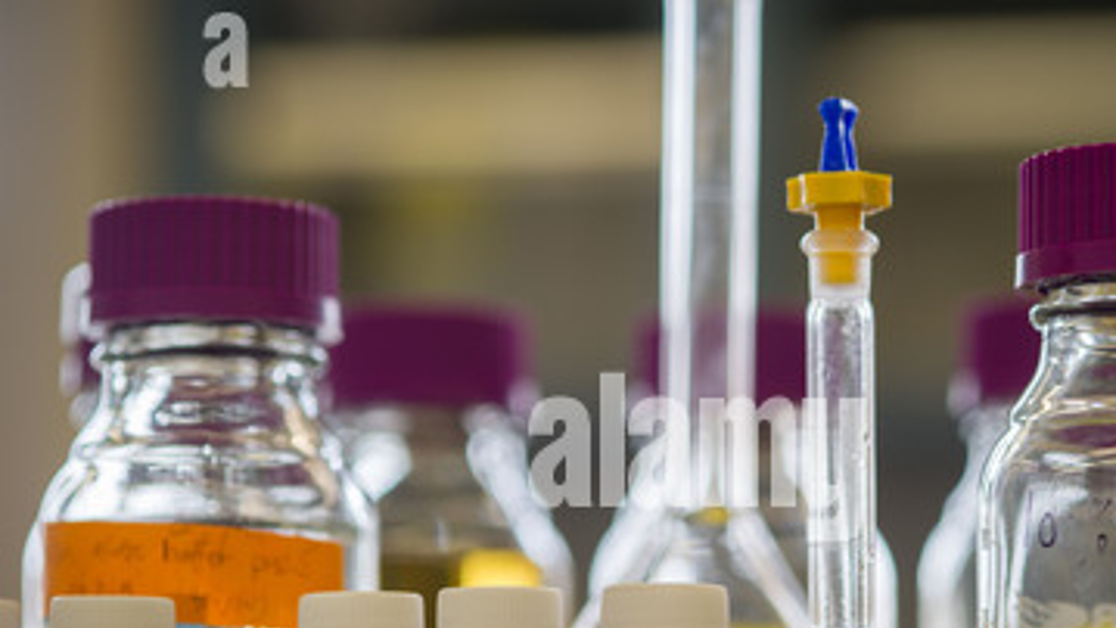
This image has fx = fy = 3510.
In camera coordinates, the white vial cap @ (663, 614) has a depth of 0.704 m.
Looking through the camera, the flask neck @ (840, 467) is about 0.724 m away.
